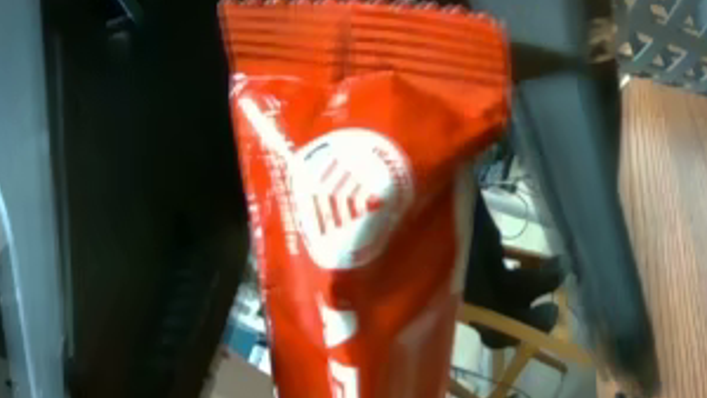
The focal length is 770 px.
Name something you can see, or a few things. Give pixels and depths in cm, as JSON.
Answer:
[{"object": "packet", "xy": [354, 217], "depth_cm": 7.8}]

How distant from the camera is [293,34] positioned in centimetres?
8.8

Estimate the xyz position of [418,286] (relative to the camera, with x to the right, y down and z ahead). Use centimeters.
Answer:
(0.7, 1.0, 8.4)

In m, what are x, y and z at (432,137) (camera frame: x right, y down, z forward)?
(0.008, -0.006, 0.081)

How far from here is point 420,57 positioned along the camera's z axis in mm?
85

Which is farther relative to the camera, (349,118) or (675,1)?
(675,1)

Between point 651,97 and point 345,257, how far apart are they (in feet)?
2.464

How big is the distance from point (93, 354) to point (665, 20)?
405 millimetres

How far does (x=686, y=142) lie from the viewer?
64.9 centimetres

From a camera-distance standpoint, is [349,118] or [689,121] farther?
[689,121]

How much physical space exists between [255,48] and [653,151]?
26.83 inches

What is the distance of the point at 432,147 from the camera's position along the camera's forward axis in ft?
0.263

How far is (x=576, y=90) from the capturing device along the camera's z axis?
0.097 meters

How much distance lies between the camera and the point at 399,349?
0.277 feet

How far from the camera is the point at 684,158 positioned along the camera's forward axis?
0.642 m

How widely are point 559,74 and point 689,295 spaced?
0.512m

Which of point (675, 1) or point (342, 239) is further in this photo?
point (675, 1)

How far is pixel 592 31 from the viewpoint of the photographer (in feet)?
0.319
